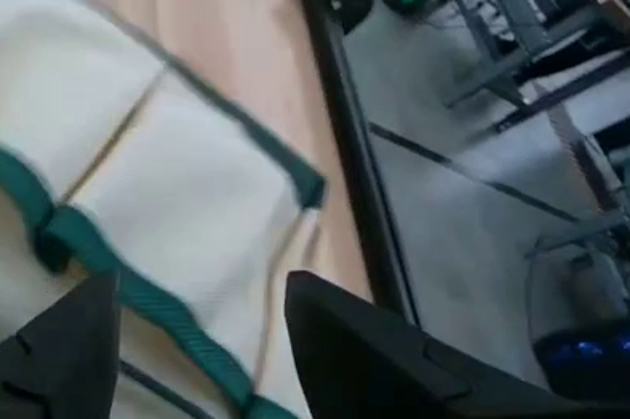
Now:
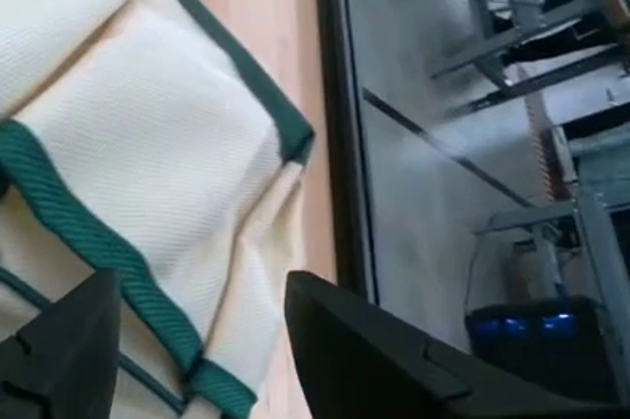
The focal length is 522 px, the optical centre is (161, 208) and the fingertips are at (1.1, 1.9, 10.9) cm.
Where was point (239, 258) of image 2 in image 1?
[275, 301]
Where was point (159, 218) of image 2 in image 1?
[199, 271]
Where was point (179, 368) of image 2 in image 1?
[235, 406]
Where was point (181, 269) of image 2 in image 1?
[224, 314]
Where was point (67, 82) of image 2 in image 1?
[107, 166]
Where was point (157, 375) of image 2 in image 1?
[216, 414]
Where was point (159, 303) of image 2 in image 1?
[207, 346]
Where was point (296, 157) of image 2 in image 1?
[313, 203]
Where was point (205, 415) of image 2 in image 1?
out of view
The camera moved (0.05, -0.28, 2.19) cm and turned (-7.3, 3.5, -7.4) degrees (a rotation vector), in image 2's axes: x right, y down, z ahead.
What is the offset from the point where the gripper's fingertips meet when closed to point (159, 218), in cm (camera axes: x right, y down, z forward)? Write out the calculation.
In image 1: (199, 271)
Lens distortion: small, but the point shifts too little to triangulate reliably
Estimated depth ≈ 13.2 cm
Right of the camera = (x - centre x) * depth / focal length = (159 - 161) * 13.2 / 522 = -0.1 cm
Down from the camera = (y - centre y) * depth / focal length = (218 - 208) * 13.2 / 522 = 0.3 cm
Offset = (right, down, depth) - fingertips = (-0.1, 0.3, 13.2) - (1.1, 1.9, 10.9) = (-1.2, -1.6, 2.3) cm
Between the fingers? no
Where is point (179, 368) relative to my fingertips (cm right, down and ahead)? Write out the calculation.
In image 1: (235, 406)
Lens distortion: small
Corrected for the turn = (235, 406) rotated by (7.3, -3.5, 7.4) degrees = (180, 338)
Parallax in y = 338 - 368 = -30 px
Pixels from centre = 338 - 208 = 130 px
Depth = (focal length * move down - pixels from centre * move ahead) / parallax = (522 * (-0.28) - 130 * 2.19) / (-30) = (-146.16 - 284.7) / (-30) = -430.86 / (-30) = 14.4 cm
Right of the camera = (x - centre x) * depth / focal length = (179 - 161) * 14.4 / 522 = 0.5 cm
Down from the camera = (y - centre y) * depth / focal length = (368 - 208) * 14.4 / 522 = 4.4 cm
Offset = (right, down, depth) - fingertips = (0.5, 4.4, 14.4) - (1.1, 1.9, 10.9) = (-0.6, 2.5, 3.5) cm
Between the fingers? no
